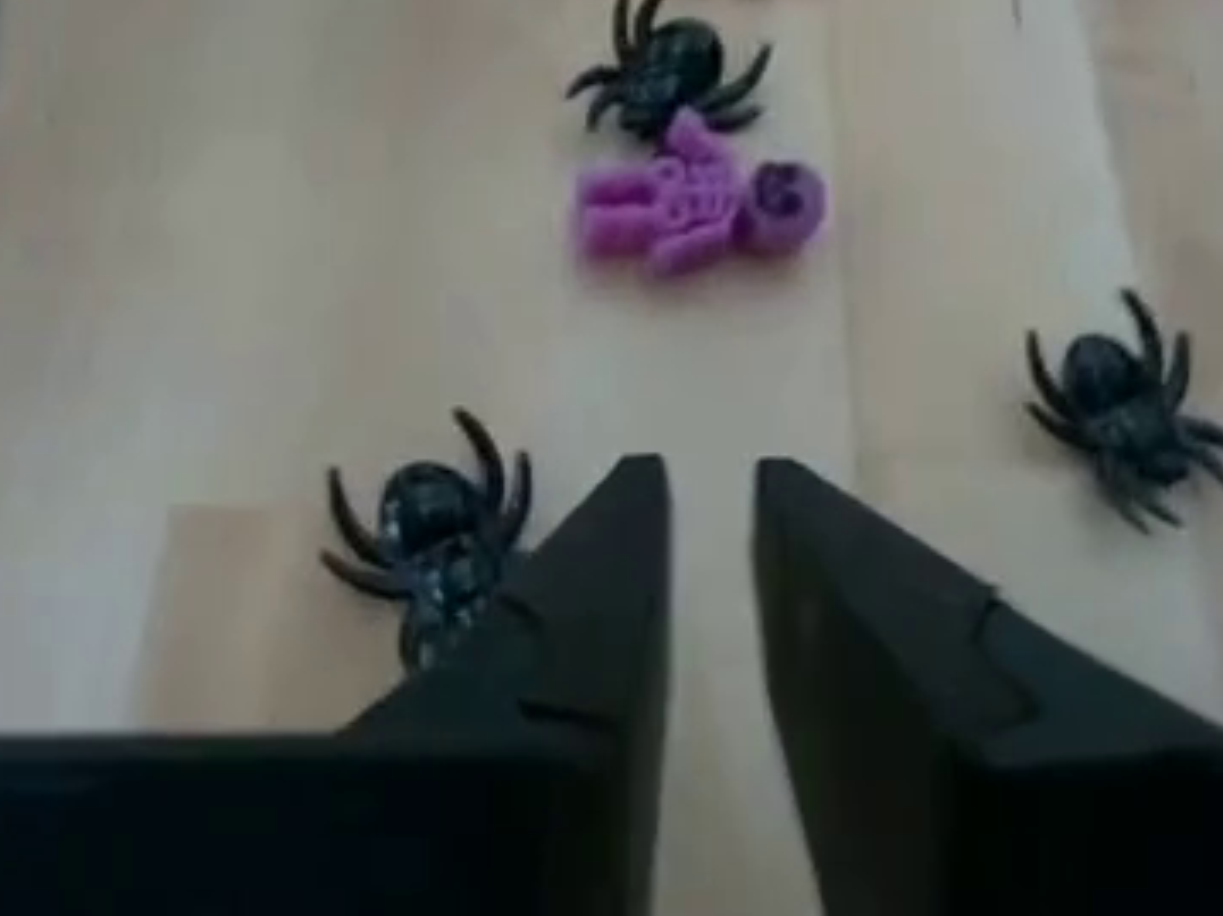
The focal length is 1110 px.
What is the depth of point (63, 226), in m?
0.150
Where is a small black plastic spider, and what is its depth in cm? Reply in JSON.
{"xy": [666, 69], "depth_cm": 16.8}
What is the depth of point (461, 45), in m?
0.171
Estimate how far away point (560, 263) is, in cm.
15.6
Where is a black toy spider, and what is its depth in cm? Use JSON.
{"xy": [441, 553], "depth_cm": 13.4}
